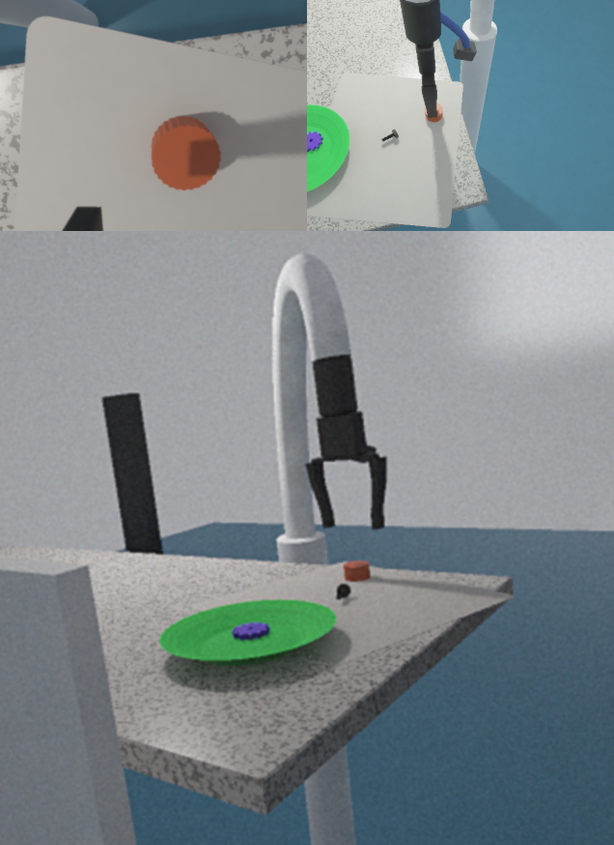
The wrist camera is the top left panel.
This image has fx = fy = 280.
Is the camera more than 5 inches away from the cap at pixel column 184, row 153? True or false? True.
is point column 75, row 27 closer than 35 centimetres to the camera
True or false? True.
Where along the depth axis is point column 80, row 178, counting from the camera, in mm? 176 millimetres.
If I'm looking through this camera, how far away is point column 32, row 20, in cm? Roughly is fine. 48 centimetres.
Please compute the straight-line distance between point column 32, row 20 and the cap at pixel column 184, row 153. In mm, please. 438 millimetres.
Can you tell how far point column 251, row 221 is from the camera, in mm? 185 millimetres.
